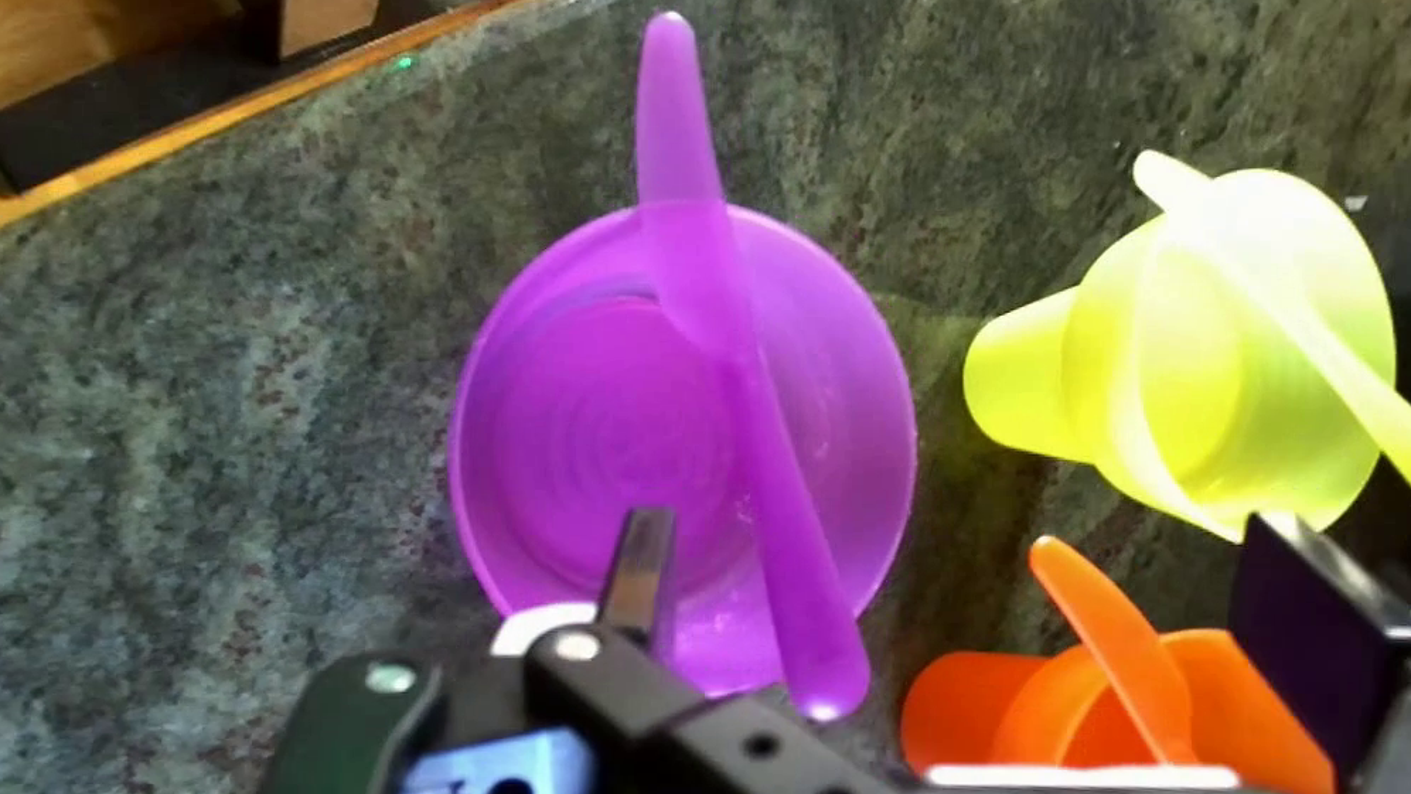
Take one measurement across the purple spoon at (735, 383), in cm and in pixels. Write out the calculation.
Actual size ≈ 16.4 cm
Edge pixels: (642, 49), (829, 720)
Apparent size = √((829 − 642)² + (720 − 49)²) = 697 px
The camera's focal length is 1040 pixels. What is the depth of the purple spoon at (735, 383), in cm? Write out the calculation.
Depth = focal length × actual size / apparent size = 1040 × 16.4 / 697 = 24.5 cm
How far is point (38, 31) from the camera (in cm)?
106.3
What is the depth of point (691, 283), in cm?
24.1
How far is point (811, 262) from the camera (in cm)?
25.9
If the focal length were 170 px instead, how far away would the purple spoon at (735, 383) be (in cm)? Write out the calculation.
Depth = focal length × actual size / apparent size = 170 × 16.4 / 697 = 4.0 cm
